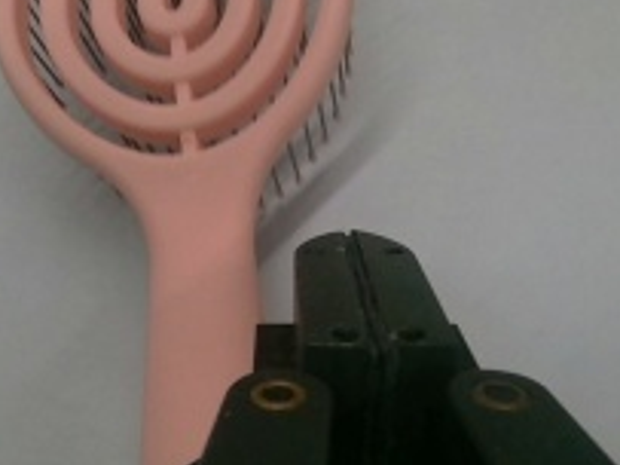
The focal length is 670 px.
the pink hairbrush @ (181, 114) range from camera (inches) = 5.0
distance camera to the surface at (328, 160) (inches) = 6.1
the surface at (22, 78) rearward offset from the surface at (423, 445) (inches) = 2.1
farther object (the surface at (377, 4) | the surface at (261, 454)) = surface at (377, 4)
